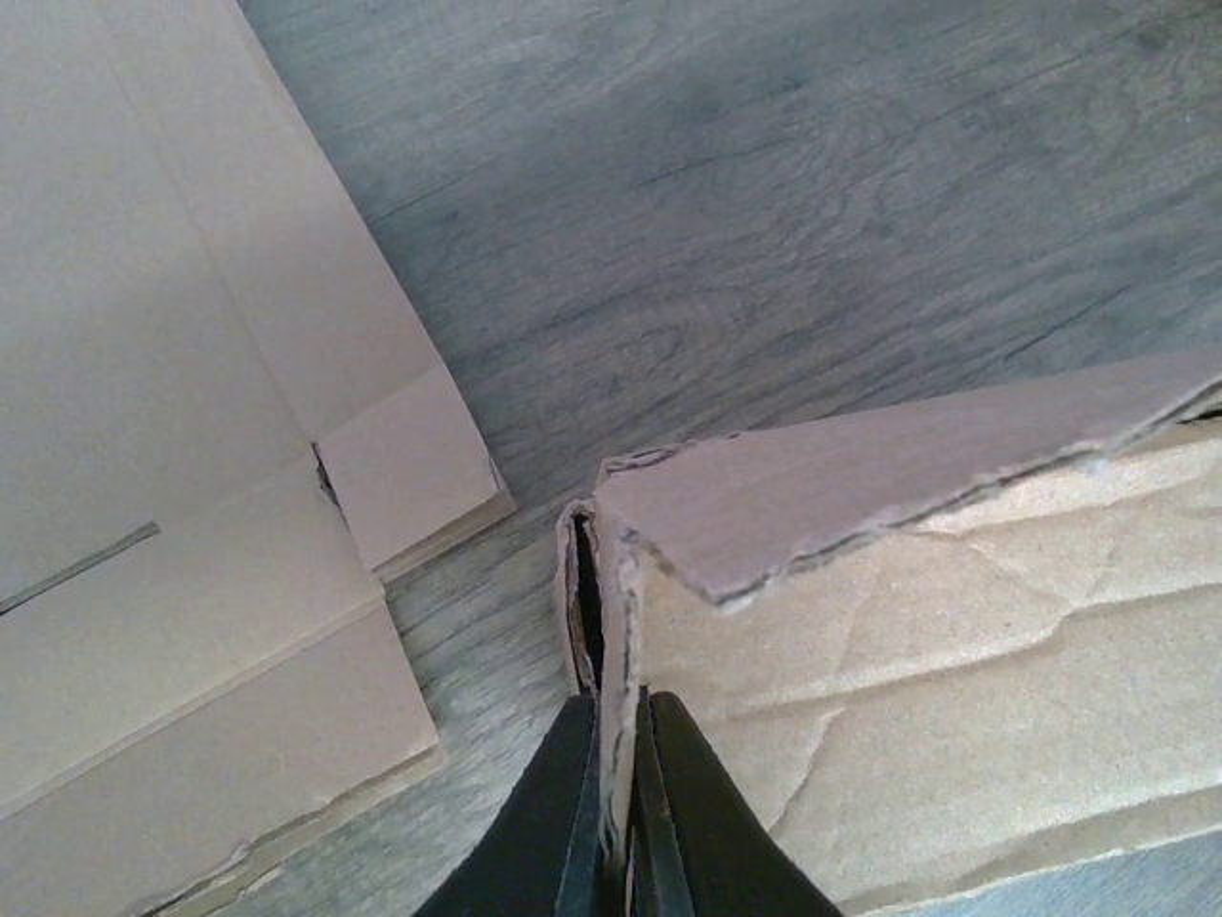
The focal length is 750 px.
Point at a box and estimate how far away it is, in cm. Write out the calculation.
Position in the image: (239, 444)
Edge pixels: (255, 41), (255, 877)
Size in pixels = 877 - 41 = 836 px
True size: about 30.7 cm
Depth = focal length * true size / size in pixels = 750 * 30.7 / 836 = 27.5 cm
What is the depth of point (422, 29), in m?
0.332
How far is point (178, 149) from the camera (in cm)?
29.5
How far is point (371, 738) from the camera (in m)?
0.231
